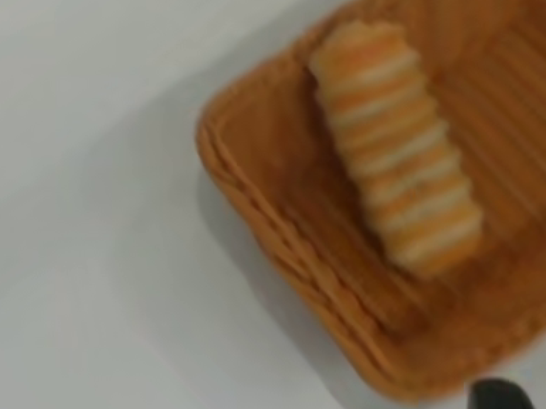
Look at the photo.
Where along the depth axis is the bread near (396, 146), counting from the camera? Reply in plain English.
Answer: Its depth is about 469 mm.
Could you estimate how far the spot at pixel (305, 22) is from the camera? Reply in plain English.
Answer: That's 590 mm.
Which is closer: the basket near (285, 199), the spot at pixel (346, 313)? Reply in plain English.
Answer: Closer: the spot at pixel (346, 313)
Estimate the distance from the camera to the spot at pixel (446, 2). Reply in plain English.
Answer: 520 mm.
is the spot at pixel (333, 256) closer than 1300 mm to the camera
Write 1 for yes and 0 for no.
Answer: 1
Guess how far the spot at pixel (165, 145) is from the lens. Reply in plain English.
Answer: The spot at pixel (165, 145) sits about 559 mm away.
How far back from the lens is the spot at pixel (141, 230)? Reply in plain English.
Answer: Somewhere near 539 mm.
